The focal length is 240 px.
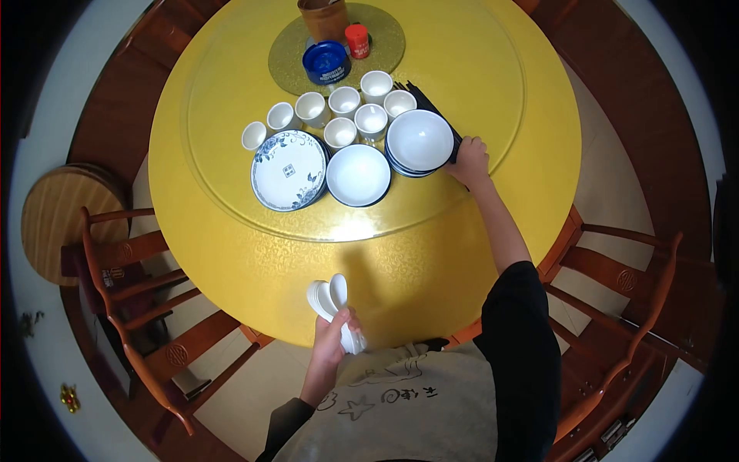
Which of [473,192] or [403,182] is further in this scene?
[403,182]

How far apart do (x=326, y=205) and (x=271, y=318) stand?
0.34 m

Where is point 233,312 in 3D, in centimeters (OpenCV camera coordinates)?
(-39.7, 23.1, 57.5)

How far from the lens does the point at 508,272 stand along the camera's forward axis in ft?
1.09

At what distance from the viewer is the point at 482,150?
42.1 cm

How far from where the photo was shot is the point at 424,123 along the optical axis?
0.37 m

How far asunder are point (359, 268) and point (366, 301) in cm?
8.2

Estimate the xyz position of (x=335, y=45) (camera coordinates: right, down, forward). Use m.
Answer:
(-0.081, -0.428, 0.412)

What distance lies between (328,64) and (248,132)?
0.803 ft

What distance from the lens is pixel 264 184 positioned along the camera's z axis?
43.3cm

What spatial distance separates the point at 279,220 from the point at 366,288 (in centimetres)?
26.0

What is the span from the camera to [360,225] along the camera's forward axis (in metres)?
0.52

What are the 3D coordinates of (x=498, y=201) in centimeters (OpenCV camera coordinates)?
(21.8, -5.3, 36.2)

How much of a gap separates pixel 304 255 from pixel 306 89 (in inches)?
16.01

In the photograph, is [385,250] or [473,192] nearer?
[473,192]

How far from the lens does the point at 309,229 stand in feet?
1.73

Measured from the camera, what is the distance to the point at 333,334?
1.111 ft

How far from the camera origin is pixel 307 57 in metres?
0.43

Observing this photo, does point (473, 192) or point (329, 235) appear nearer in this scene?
point (473, 192)

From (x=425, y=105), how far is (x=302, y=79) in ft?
1.01

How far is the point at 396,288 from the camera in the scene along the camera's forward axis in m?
0.53
